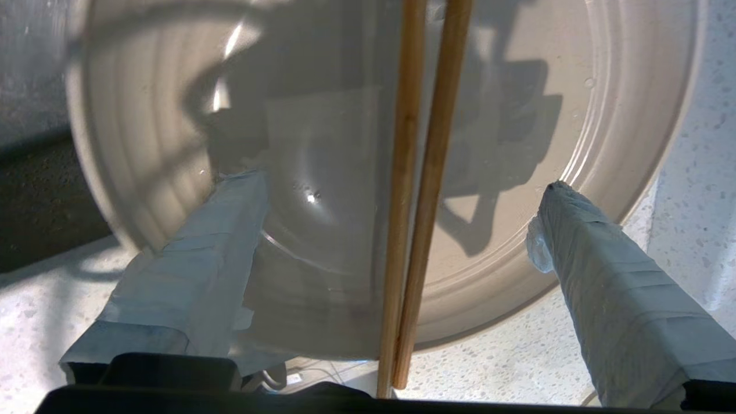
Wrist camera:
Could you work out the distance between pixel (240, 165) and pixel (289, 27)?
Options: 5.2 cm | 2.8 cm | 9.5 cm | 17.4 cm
5.2 cm
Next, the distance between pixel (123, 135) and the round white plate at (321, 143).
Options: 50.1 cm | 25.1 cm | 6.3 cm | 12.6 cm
6.3 cm
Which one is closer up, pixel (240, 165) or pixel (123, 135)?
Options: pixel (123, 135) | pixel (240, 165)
pixel (123, 135)
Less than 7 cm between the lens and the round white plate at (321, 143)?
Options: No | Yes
No
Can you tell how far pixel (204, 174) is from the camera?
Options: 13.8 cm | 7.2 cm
13.8 cm
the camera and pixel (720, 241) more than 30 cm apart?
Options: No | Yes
No
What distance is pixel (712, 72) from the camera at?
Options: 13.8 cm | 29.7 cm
13.8 cm
